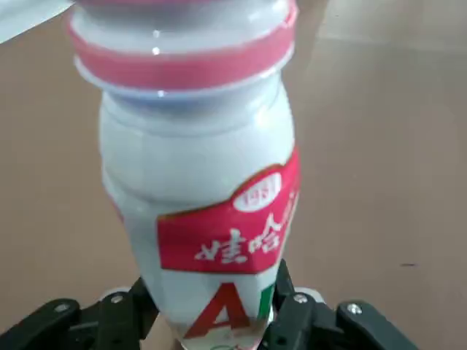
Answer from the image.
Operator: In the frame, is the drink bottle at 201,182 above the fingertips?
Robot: Yes.
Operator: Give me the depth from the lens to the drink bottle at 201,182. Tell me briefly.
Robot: 5.7cm from the camera.
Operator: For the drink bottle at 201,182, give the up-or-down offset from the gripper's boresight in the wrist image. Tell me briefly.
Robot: Just 6.2cm up.
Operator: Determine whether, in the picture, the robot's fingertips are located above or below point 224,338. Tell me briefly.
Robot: In the picture, the robot's fingertips are above point 224,338.
